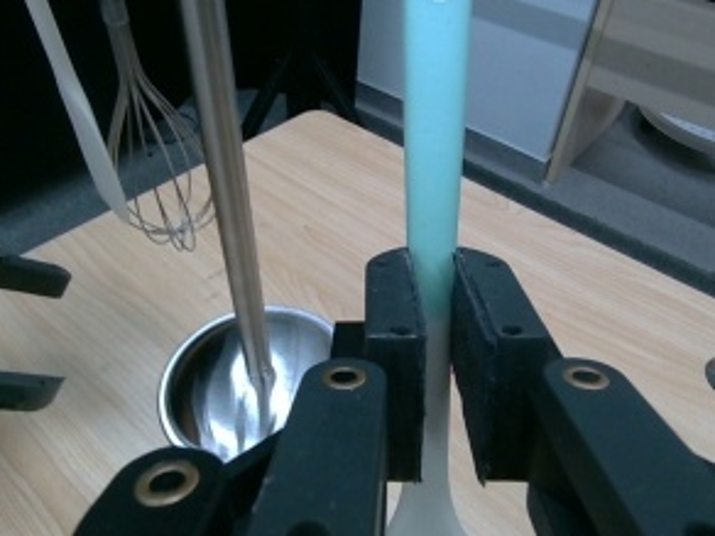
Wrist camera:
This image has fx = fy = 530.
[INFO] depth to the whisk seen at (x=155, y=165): 167.5 centimeters
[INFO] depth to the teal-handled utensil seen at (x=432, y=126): 8.8 centimeters
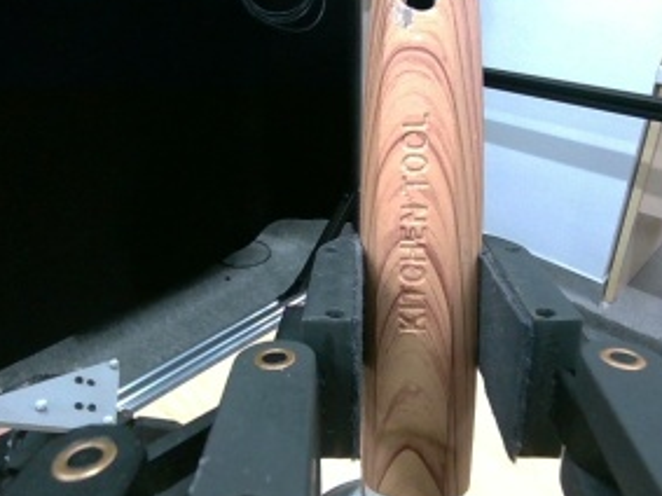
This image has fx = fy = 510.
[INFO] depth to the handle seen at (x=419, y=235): 9.1 centimeters
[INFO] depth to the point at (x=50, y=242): 131.3 centimeters
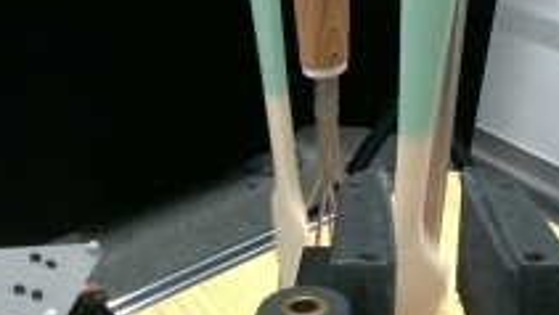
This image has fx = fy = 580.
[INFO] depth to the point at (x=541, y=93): 154.7 centimeters
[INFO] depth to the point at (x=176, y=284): 141.5 centimeters
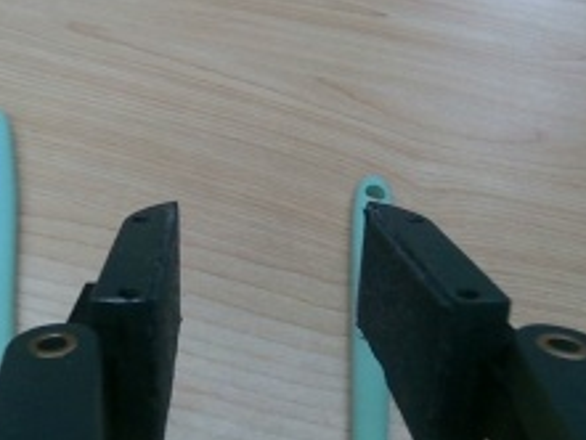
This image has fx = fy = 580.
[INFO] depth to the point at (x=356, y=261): 20.1 centimeters
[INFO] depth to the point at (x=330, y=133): 23.8 centimeters
